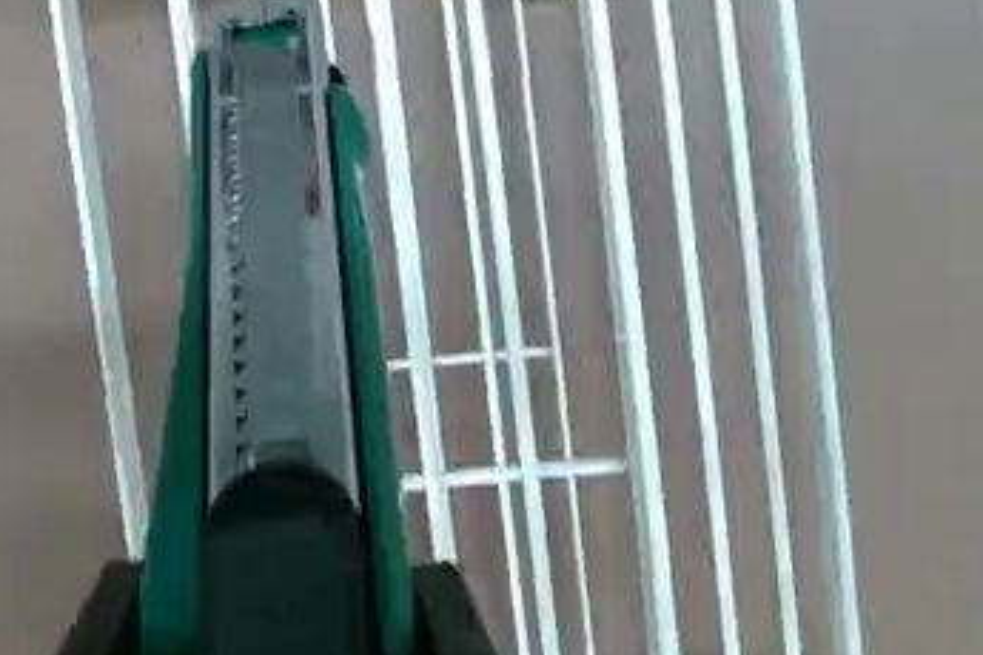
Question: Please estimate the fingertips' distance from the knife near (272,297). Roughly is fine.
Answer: 4 centimeters.

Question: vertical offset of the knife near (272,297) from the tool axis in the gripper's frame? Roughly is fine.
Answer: Up 4 centimeters.

